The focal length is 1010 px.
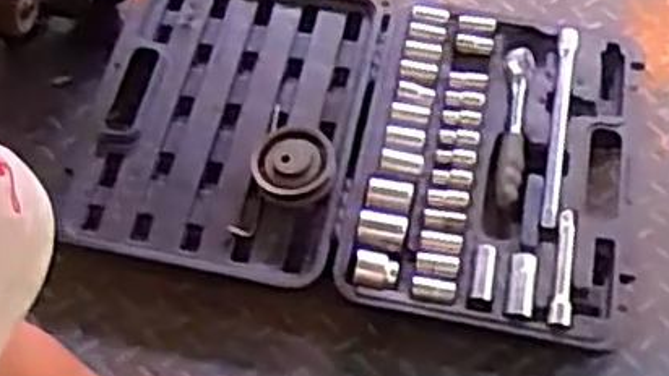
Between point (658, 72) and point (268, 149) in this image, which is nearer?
point (268, 149)

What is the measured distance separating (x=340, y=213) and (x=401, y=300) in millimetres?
105

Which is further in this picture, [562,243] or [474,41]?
[474,41]

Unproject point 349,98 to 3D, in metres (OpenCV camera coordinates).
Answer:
(0.016, -0.094, 1.051)

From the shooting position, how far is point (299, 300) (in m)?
0.93

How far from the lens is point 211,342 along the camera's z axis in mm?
938

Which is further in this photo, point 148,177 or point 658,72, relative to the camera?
point 658,72

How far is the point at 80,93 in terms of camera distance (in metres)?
1.10

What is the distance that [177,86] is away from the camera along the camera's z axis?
3.529 ft

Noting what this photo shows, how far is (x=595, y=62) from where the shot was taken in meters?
1.05

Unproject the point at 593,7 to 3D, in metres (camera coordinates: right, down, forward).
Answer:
(0.293, -0.205, 1.155)

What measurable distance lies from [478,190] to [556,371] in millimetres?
182

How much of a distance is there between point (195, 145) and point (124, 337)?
22.4cm

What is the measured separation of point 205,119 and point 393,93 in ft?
0.65

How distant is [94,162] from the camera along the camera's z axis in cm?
99.2

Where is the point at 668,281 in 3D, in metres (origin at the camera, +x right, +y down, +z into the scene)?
(0.312, 0.087, 0.967)

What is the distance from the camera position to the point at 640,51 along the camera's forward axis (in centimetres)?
108.2

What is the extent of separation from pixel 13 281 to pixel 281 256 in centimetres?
54.1

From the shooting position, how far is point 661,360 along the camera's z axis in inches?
36.03

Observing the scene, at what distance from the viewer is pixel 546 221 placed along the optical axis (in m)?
0.96

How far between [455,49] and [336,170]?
199mm
